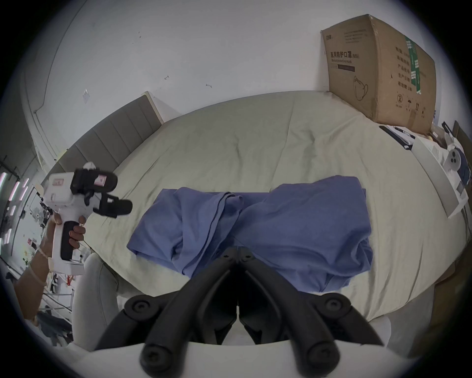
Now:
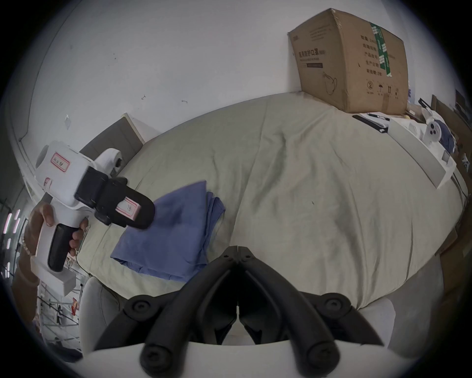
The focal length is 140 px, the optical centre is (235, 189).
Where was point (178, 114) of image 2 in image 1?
[201, 97]
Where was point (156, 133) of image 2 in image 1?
[176, 114]
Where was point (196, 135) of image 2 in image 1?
[219, 121]
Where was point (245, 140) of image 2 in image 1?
[271, 133]
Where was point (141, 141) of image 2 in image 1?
[160, 121]
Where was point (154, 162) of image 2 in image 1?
[172, 143]
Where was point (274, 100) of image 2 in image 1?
[301, 96]
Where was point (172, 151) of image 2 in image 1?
[192, 134]
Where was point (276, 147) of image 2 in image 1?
[303, 144]
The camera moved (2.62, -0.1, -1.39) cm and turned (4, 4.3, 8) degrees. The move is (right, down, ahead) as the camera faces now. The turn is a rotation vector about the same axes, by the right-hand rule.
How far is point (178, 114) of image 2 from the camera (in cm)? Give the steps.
In image 1: (201, 97)
Lens distortion: too large to triangulate
Estimated depth: about 101.0 cm
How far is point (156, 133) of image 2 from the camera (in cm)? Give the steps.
In image 1: (176, 114)
Lens distortion: too large to triangulate
Estimated depth: about 112.0 cm
